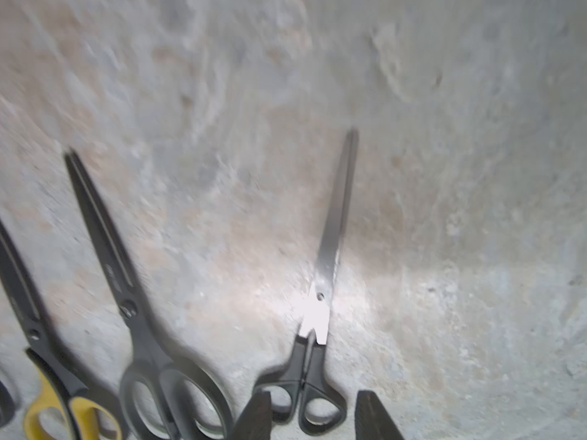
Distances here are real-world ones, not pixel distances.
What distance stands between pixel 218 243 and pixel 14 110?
4.21 inches

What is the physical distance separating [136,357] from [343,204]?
0.491 feet

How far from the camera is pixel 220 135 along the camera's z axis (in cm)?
12.3

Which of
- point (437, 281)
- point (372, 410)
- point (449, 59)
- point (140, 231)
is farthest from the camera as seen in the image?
point (140, 231)

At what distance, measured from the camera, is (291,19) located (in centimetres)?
10.6

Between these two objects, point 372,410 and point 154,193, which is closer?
point 372,410

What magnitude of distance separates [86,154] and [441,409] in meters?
0.21

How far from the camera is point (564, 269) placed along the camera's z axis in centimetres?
10.6

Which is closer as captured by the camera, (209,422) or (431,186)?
(431,186)

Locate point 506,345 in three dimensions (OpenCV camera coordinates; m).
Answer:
(0.101, 0.056, 0.120)

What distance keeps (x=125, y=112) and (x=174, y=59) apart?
0.03 m

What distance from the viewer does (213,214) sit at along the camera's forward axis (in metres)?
0.13

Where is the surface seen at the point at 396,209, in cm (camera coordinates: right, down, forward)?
(4.4, -0.3, 11.5)

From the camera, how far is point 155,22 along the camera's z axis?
0.12m

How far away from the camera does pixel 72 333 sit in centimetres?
17.8

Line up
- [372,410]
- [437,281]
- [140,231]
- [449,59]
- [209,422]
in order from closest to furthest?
1. [372,410]
2. [449,59]
3. [437,281]
4. [140,231]
5. [209,422]

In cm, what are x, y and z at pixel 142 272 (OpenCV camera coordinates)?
(-8.0, 2.7, 15.3)

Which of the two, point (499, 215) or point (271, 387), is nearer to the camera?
point (499, 215)

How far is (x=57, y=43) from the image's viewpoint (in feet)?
0.42

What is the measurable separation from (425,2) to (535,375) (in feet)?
0.52

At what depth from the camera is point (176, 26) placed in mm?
115

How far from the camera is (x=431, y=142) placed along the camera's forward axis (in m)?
0.10

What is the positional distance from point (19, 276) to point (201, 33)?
0.538 feet
